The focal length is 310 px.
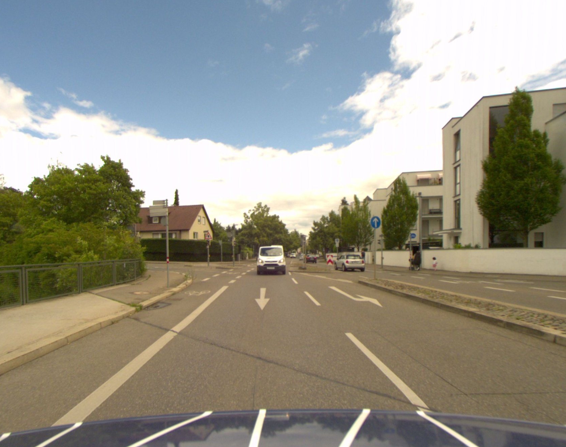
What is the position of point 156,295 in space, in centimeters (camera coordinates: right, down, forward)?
(-482, 274, 1113)

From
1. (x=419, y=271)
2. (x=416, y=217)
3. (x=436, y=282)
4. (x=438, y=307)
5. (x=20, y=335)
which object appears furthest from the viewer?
(x=416, y=217)

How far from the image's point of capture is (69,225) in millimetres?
24159

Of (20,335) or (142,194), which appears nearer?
(20,335)

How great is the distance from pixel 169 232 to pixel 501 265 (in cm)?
4277

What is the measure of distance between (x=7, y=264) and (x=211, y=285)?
804 inches

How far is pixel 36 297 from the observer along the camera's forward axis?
18792 mm

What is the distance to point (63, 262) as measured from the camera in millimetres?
16406

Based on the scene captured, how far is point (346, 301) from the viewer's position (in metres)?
9.93

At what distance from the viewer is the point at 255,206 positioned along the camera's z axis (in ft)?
180

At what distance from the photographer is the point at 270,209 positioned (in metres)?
64.6

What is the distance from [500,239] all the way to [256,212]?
111ft

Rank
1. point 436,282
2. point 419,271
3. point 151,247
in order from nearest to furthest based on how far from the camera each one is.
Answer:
point 436,282 < point 419,271 < point 151,247

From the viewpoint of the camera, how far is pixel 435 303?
28.2 feet

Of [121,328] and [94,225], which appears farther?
[94,225]

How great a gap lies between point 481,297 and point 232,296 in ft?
28.8

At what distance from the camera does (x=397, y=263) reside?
103 feet

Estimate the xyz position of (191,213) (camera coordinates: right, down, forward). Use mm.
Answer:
(-15434, -1489, 50848)

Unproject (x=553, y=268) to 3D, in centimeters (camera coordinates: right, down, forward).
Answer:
(1520, 266, 1823)

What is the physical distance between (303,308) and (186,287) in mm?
6727

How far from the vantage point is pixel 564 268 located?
58.7 ft

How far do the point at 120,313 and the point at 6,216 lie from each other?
3775 cm

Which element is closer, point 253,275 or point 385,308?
point 385,308
